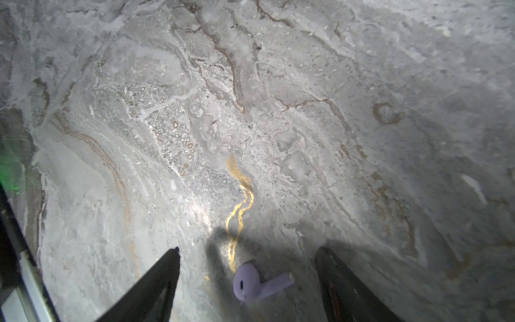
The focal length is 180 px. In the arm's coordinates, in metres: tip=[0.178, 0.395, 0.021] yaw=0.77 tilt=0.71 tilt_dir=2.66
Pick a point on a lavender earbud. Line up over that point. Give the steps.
Lavender earbud: pixel (249, 289)
Spot straight below the gripper: (252, 251)
Error right in the image ≈ 0.000 m
Error up in the image ≈ -0.018 m
Image right, in the arm's axes = (cos(yaw), sin(yaw)) = (cos(0.77), sin(0.77)) = (0.718, 0.696)
Image up, in the arm's axes = (-sin(yaw), cos(yaw)) = (-0.696, 0.718)
Move = error right × image right + error up × image up = 0.000 × (0.718, 0.696) + (-0.018) × (-0.696, 0.718) = (0.013, -0.013) m
Target = tip + move = (0.178, 0.395) + (0.013, -0.013) = (0.191, 0.382) m
Distance to move = √(0.013² + (-0.013)²) = 0.018 m
Already lined up (within 0.02 m)? 0.018 < 0.02, so yes
